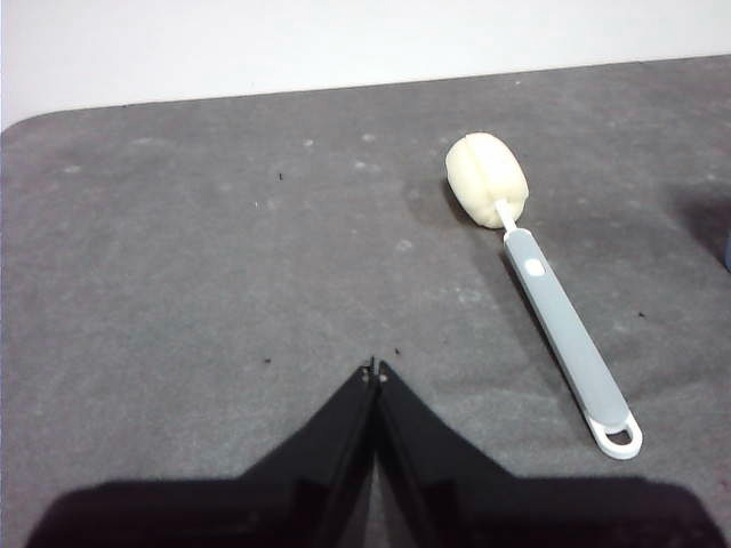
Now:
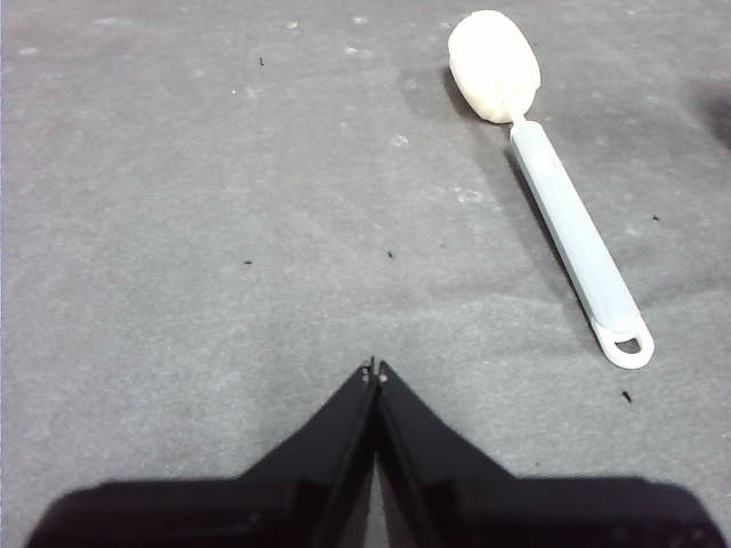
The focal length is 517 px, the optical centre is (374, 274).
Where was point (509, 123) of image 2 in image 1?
[503, 229]
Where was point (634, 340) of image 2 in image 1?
[624, 432]
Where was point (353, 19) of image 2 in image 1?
[362, 137]
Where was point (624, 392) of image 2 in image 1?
hidden
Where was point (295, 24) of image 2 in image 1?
[310, 142]
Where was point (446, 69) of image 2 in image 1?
[445, 180]
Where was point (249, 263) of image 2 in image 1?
[268, 361]
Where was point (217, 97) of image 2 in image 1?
[241, 209]
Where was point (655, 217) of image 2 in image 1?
[640, 314]
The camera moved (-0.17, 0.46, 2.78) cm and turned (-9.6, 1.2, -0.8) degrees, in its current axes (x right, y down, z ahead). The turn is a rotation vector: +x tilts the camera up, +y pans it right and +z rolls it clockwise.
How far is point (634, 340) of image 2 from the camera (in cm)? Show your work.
In image 1: (624, 432)
Lens distortion: small
Without the rotation = (624, 432) rotated by (9.6, -1.2, 0.8) degrees = (601, 343)
Shift in x = 601 - 634 = -33 px
Pixels from centre = 601 - 374 = 227 px
Depth = (focal length * move right - pixels from centre * move ahead) / shift = (517 * (-0.17) - 227 * 2.78) / (-33) = (-87.89 - 631.06) / (-33) = -718.95 / (-33) = 21.8 cm
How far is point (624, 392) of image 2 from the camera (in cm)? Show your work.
In image 1: hidden, so can't triangulate
Depth by eye: about 20.8 cm
